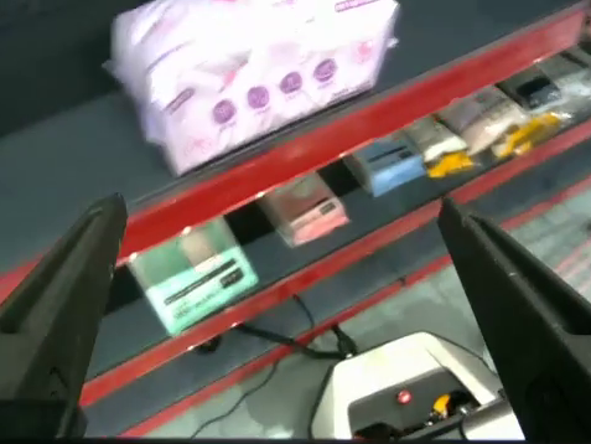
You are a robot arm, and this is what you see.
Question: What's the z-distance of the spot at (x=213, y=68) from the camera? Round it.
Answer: 29 cm or so.

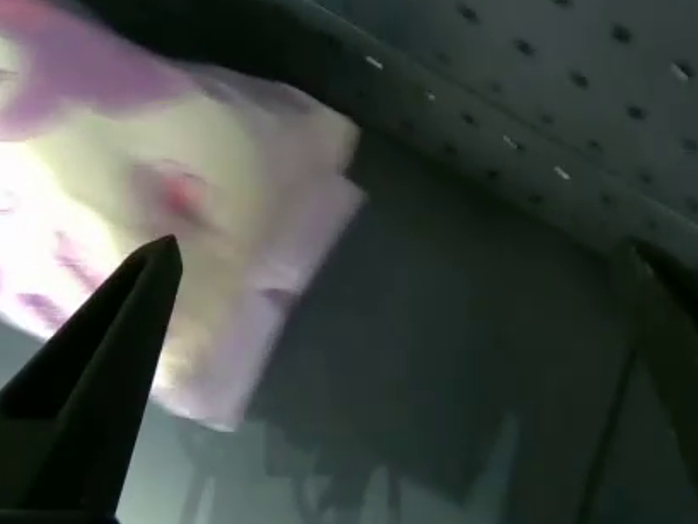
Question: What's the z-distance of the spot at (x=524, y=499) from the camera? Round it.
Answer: 24 cm or so.

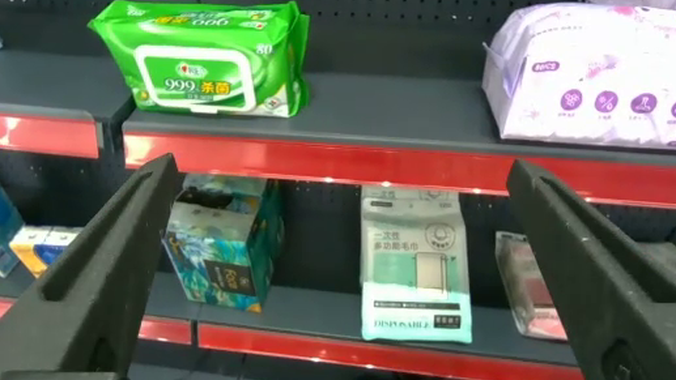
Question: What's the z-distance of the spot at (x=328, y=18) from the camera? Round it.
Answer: 63 cm or so.

